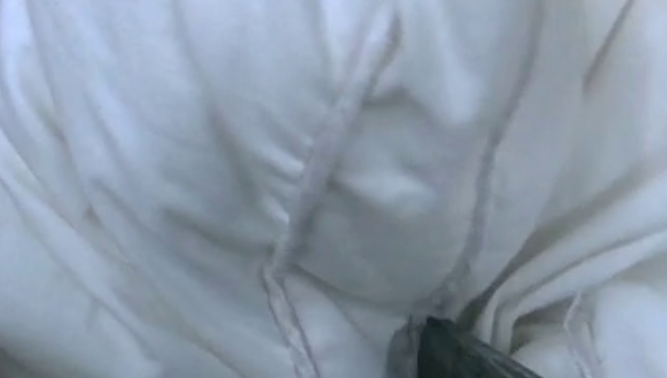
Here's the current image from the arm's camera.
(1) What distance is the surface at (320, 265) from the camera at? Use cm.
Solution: About 13 cm from the camera.
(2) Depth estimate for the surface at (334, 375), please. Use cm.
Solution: Estimated at 13 cm.
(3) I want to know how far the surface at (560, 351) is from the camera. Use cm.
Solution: I'd estimate 14 cm.
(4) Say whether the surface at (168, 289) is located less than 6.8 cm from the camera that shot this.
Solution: no
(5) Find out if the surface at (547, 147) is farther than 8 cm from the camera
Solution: yes
